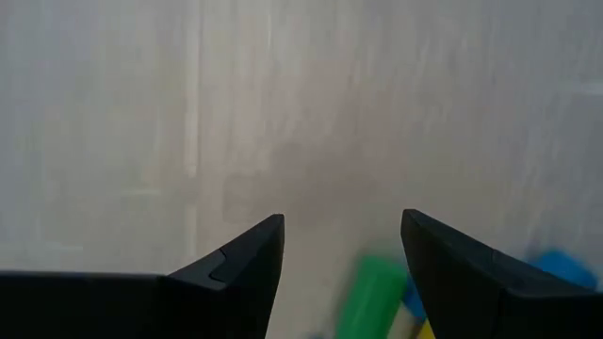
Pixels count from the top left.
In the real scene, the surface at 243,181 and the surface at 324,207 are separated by 0.054 metres, point to point.
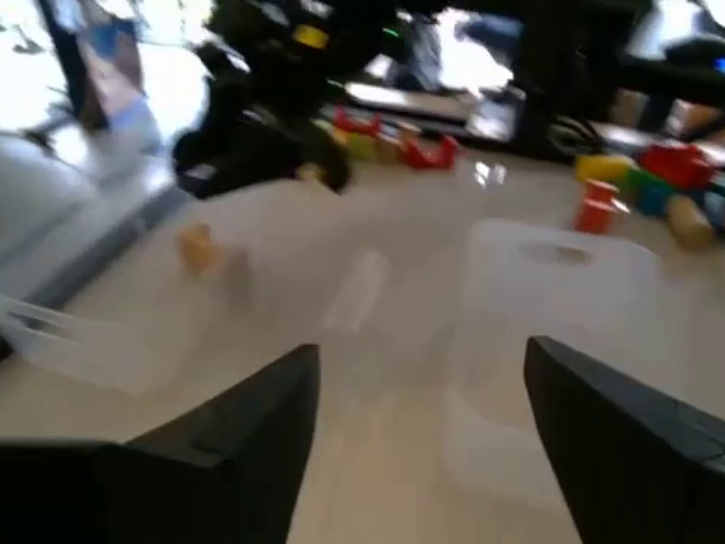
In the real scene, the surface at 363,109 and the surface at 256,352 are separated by 0.486 metres, point to point.
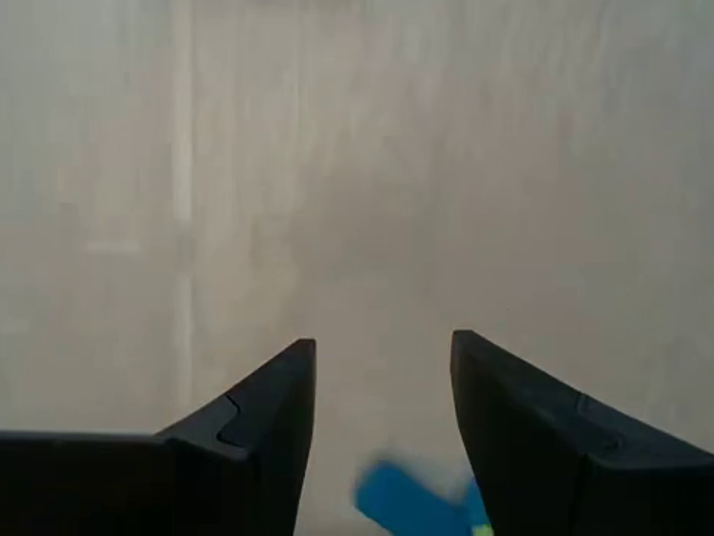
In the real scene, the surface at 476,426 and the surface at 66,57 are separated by 0.268 metres, point to point.
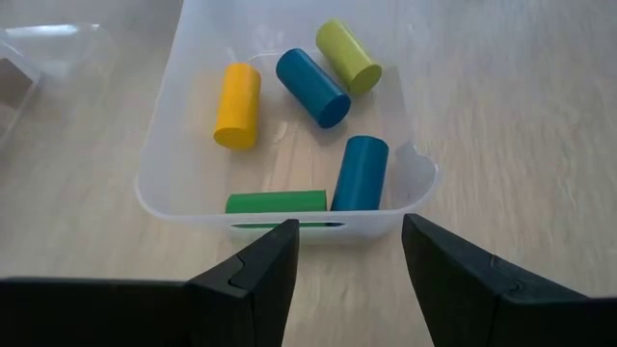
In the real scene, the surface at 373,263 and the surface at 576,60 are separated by 0.241 metres, point to point.
